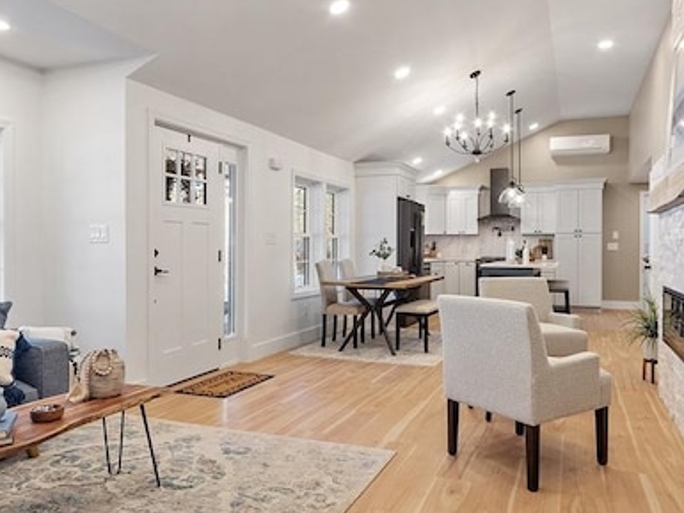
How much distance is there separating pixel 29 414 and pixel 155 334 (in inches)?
78.8

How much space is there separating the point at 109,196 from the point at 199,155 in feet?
3.23

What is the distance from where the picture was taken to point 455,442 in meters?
3.04

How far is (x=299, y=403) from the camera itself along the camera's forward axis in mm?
4085

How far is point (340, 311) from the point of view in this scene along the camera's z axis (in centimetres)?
608

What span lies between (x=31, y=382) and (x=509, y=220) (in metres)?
8.81

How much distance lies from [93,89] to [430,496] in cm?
368

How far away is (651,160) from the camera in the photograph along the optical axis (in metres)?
7.26

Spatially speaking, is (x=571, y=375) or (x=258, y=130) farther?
(x=258, y=130)

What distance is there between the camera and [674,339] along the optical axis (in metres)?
3.63

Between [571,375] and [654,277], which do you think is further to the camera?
[654,277]

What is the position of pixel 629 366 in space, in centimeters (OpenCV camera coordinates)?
(273, 104, 514)

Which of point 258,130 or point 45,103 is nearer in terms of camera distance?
point 45,103

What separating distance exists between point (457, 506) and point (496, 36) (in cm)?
481

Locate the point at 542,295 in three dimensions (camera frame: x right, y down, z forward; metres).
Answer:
(1.54, 0.30, 4.17)

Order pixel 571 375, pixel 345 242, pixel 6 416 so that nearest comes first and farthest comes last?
1. pixel 6 416
2. pixel 571 375
3. pixel 345 242

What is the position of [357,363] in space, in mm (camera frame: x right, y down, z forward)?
(170, 1043, 5494)

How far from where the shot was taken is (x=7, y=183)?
4206 mm

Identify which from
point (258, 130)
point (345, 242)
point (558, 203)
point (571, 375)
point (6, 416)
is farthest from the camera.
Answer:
point (558, 203)

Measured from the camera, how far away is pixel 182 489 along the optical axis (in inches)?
105

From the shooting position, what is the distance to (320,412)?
3.86 m

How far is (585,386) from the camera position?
2.75 meters

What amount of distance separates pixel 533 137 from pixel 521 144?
0.26 m
